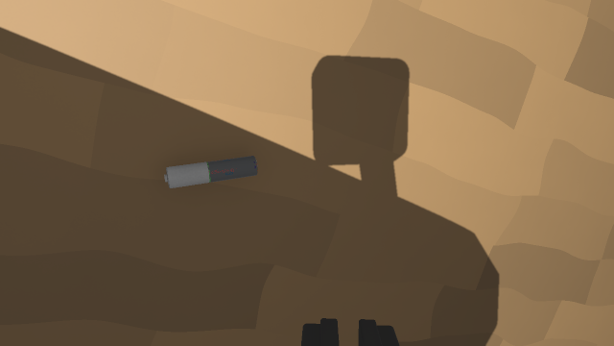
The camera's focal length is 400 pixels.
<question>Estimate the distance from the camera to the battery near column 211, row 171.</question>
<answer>About 19.5 centimeters</answer>
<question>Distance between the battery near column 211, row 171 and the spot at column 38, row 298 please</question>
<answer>About 10.2 centimeters</answer>
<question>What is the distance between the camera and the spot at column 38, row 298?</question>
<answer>About 18.9 centimeters</answer>
